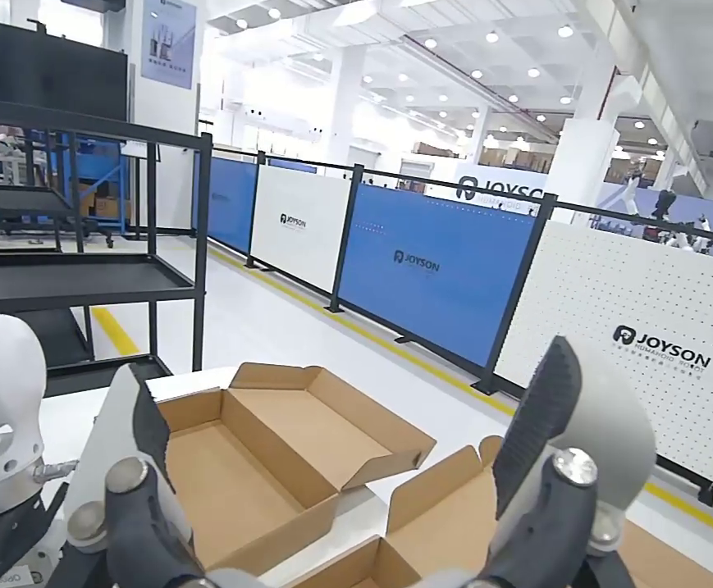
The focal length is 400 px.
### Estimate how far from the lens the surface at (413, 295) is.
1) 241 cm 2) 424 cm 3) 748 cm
1)

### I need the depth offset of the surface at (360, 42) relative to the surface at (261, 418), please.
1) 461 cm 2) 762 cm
1)

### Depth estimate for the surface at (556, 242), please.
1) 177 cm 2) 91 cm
1)

